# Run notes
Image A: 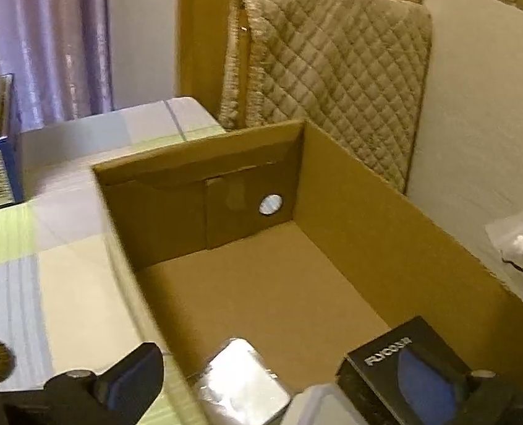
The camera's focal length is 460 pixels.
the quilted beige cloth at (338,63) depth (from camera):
77 centimetres
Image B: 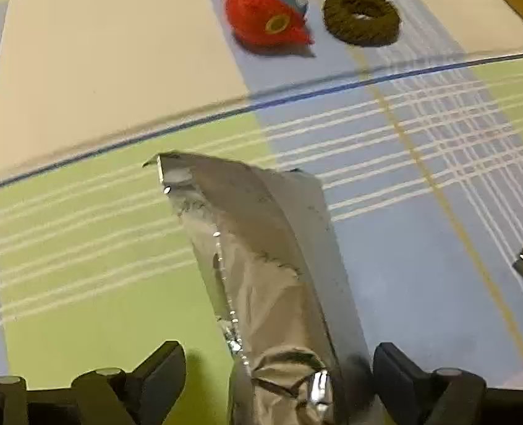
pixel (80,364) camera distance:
17 centimetres
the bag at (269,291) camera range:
11 centimetres
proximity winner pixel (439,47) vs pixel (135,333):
Pixel (135,333)
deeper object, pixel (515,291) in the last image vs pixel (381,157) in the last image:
Pixel (381,157) in the last image
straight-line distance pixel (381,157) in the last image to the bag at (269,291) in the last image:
14 centimetres
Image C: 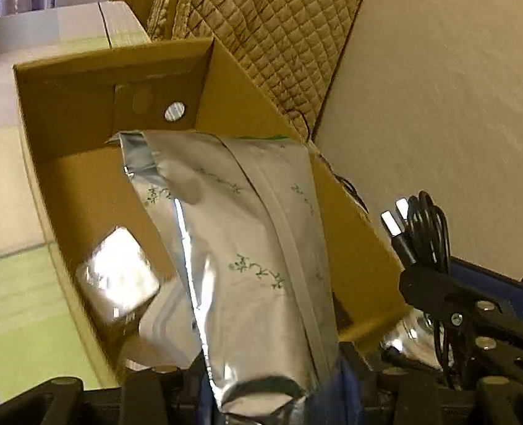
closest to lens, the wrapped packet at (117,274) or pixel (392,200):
The wrapped packet at (117,274)
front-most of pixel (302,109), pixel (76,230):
Pixel (76,230)
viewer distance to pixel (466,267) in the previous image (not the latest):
20 centimetres
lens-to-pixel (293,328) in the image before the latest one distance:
11 centimetres
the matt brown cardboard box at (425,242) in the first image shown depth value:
34 centimetres
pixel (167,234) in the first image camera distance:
43 centimetres
